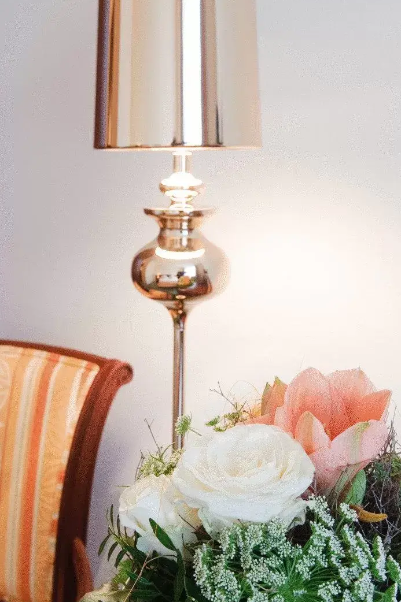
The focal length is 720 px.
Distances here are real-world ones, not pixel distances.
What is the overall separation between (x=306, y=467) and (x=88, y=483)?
78 centimetres

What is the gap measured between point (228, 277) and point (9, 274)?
2.66 feet

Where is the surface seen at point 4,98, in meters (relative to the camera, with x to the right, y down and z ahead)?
(-0.45, -0.46, 1.66)

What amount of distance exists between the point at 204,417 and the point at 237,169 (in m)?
0.47

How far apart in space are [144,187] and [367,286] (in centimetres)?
50

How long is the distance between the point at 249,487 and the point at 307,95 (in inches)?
31.2

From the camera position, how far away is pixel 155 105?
0.88 metres

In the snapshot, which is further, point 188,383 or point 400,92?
point 188,383

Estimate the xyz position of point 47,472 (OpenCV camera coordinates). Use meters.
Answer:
(-0.28, 0.31, 1.30)

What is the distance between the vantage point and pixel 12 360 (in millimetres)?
1386

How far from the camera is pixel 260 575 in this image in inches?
20.9

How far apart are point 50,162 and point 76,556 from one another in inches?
32.9

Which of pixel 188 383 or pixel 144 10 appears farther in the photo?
pixel 188 383

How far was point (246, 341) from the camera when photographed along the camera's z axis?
4.27 ft

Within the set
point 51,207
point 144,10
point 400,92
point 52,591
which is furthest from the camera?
point 51,207

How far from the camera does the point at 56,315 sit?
1639 mm

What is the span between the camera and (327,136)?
3.82 ft

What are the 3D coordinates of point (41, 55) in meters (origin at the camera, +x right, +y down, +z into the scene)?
(-0.34, -0.53, 1.57)

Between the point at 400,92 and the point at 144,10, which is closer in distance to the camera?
the point at 144,10

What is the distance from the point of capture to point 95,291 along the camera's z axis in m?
1.54

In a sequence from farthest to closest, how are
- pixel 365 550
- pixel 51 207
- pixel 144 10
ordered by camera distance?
pixel 51 207 > pixel 144 10 > pixel 365 550

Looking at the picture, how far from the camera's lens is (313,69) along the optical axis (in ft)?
3.80

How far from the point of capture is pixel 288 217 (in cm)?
122
